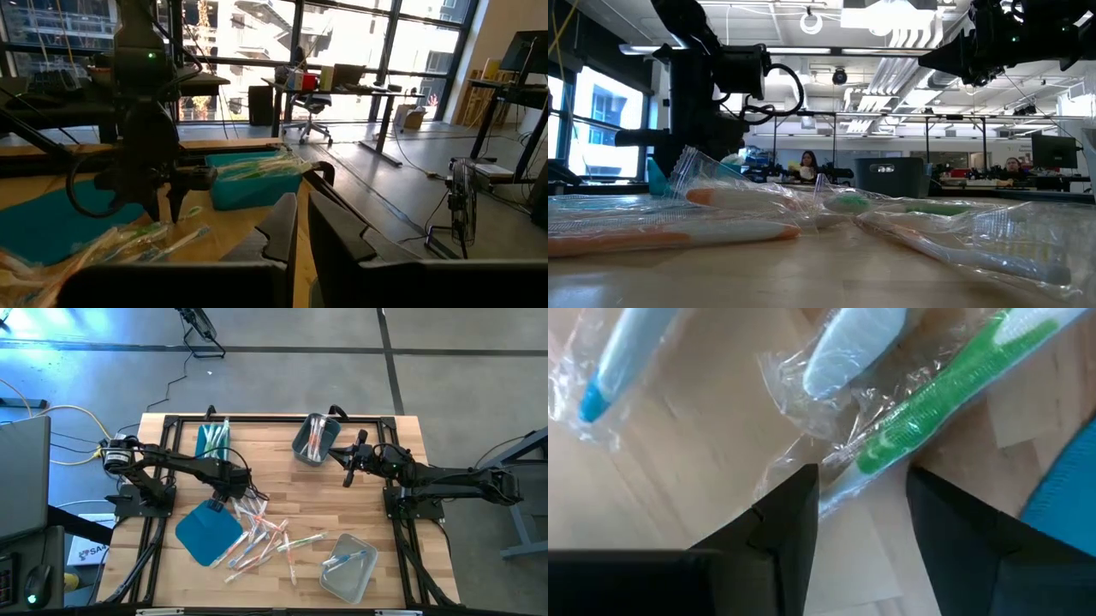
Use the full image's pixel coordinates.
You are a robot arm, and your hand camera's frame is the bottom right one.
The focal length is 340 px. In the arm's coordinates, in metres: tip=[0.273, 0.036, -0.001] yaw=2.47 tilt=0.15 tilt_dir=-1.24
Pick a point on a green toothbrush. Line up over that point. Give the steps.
Green toothbrush: pixel (951, 382)
Going straight down, the gripper lands at: (868, 487)
Error right in the picture: about 0.020 m
Error up in the picture: about 0.036 m
Picture right, in the arm's axes = (cos(yaw), sin(yaw)) = (cos(2.47), sin(2.47)) = (-0.783, 0.622)
Picture up, in the arm's axes = (-sin(yaw), cos(yaw)) = (-0.622, -0.783)
Move = error right * picture right + error up * picture up = 0.020 * (-0.783, 0.622) + 0.036 * (-0.622, -0.783) = (-0.038, -0.016) m
New position = tip + move = (0.273, 0.036) + (-0.038, -0.016) = (0.235, 0.020) m
Length of the move = sqrt((-0.038)^2 + (-0.016)^2) = 0.041 m
Lined up already (within 0.02 m)? 0.041 >= 0.02, so no
